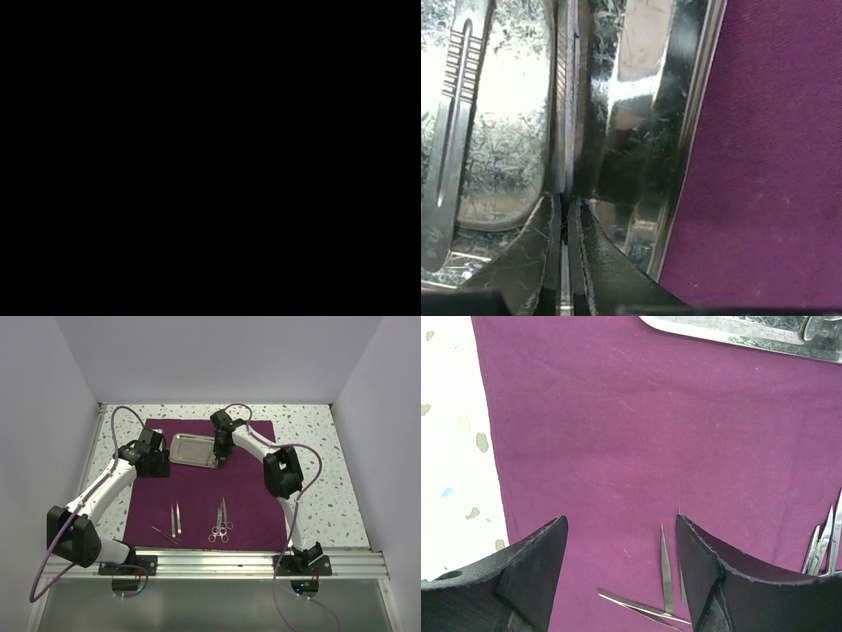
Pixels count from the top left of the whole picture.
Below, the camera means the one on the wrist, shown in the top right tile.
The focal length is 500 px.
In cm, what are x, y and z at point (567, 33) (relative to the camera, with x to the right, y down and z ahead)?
(-1.6, -3.1, 12.4)

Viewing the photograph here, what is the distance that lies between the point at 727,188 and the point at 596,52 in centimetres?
5.4

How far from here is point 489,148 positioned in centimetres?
14.3

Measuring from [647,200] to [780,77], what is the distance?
4.9 cm

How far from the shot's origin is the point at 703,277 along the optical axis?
0.161 m

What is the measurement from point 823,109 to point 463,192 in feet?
0.346

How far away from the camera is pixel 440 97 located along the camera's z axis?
0.448 feet

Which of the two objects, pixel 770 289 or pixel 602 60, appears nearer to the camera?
pixel 602 60

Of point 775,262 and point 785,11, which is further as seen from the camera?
point 775,262

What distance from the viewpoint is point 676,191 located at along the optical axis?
14.3 centimetres

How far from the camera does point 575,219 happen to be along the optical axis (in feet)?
0.391

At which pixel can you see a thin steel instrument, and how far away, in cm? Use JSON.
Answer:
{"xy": [569, 66], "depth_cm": 12.8}

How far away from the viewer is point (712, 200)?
14.7 cm

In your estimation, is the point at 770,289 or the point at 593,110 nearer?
the point at 593,110

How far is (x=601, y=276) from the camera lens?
85 millimetres

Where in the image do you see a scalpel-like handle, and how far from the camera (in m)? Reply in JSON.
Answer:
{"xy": [463, 91], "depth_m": 0.135}

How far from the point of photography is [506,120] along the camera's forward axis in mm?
138

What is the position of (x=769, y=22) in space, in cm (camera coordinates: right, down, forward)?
(3.2, -3.2, 12.1)
